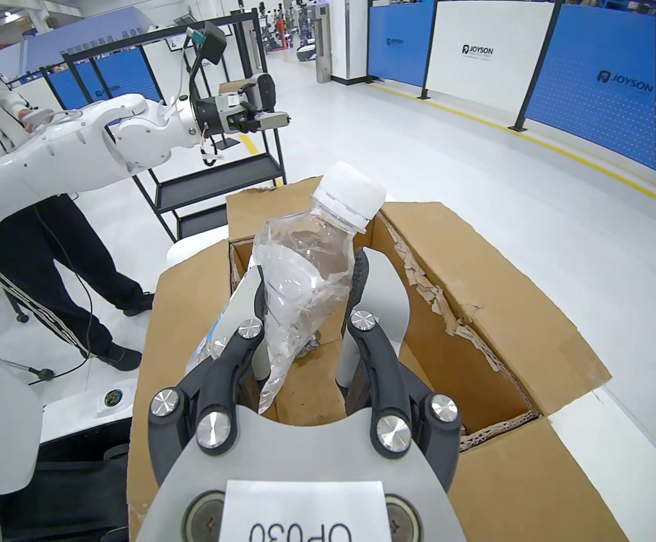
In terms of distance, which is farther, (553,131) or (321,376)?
(553,131)

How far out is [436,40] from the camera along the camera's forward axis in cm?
273.2

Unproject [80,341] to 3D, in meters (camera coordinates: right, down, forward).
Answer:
(-0.912, 0.307, 0.938)

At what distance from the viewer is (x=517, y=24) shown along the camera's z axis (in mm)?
1968

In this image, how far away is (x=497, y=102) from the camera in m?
2.44

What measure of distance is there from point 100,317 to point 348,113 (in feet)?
10.38

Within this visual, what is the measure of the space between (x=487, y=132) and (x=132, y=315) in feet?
10.68

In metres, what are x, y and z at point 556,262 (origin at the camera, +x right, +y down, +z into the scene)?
(1.292, -0.003, 1.212)

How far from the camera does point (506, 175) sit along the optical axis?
1.78m

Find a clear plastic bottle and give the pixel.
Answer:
[307, 242]

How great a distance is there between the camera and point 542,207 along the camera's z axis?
1.50 meters

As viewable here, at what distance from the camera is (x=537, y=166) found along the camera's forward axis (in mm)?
1834

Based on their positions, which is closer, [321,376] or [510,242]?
[321,376]

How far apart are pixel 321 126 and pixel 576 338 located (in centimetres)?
304.5

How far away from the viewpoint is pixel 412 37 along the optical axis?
295.1 centimetres

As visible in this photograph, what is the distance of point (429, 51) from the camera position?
2.86 metres

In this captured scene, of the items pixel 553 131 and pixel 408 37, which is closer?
pixel 553 131

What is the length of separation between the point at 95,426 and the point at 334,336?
76.5 centimetres
